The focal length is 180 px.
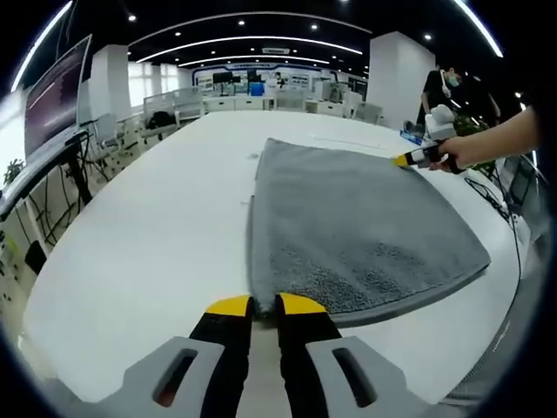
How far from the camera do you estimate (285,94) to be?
236.0 centimetres

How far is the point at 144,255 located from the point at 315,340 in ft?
0.540

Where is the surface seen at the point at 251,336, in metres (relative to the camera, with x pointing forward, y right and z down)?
(0.102, -0.014, 0.083)

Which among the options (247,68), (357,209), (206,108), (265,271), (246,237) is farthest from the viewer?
(247,68)

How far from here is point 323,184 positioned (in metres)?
0.253

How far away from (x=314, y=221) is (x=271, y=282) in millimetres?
85

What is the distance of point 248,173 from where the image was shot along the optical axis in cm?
28.0

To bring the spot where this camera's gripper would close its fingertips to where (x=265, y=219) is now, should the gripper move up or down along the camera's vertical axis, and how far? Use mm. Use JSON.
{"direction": "up", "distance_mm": 43}

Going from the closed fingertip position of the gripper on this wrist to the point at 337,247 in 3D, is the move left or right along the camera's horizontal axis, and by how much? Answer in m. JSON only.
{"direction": "right", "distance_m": 0.062}

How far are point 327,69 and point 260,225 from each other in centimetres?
692.2

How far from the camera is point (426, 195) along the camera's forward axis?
26.0 cm

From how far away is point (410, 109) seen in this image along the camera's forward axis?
2015 millimetres

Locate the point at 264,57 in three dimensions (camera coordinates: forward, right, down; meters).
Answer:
(4.554, -0.287, -5.143)

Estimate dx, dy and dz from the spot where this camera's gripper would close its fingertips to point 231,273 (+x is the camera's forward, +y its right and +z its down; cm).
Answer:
(1.8, -3.1, -0.1)

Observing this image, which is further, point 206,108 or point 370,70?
point 370,70

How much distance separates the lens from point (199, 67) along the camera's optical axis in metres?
4.597

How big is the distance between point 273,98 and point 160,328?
2.876 meters

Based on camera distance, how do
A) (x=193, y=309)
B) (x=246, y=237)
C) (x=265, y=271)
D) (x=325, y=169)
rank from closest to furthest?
(x=193, y=309) → (x=265, y=271) → (x=246, y=237) → (x=325, y=169)

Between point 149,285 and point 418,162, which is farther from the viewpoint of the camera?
point 418,162

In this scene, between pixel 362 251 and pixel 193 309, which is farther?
pixel 362 251

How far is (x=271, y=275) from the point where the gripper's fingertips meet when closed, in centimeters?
1.2

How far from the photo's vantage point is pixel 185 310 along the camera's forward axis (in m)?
0.111

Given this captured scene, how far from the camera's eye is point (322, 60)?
451.5 centimetres

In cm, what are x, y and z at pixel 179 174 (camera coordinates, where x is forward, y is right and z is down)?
(27.7, -15.5, -6.2)

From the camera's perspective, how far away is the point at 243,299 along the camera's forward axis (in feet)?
0.335

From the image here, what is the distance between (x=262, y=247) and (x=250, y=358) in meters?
0.093

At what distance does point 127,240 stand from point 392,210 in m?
0.331
